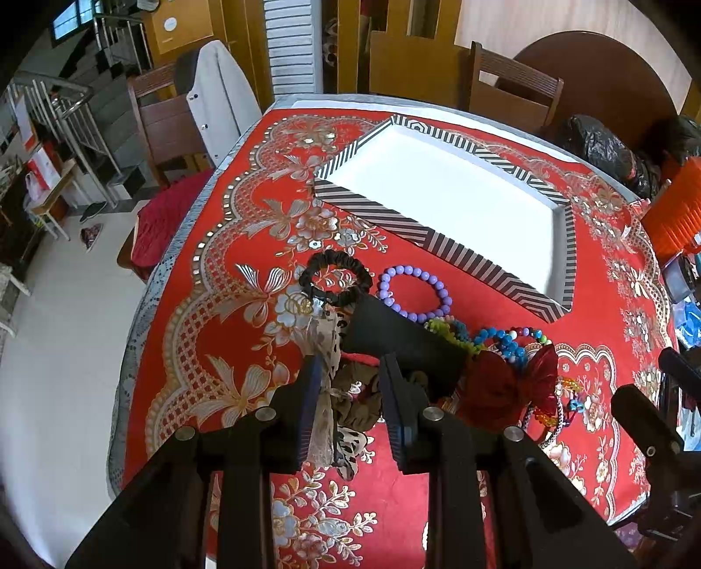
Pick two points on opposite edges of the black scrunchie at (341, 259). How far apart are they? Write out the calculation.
Physical span ≈ 5.3 cm
Edge pixels: (324, 301), (350, 255)
Span in pixels = sqrt((350 - 324)^2 + (301 - 255)^2) = 53 px
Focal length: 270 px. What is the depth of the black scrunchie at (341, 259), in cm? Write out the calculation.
Distance = focal length * physical span / span in pixels = 270 * 5.3 / 53 = 27.0 cm
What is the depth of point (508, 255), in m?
0.290
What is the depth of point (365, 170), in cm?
34.8
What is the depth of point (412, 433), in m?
0.071
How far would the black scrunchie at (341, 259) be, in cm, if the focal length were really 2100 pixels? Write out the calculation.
Distance = focal length * physical span / span in pixels = 2100 * 5.3 / 53 = 210.0 cm
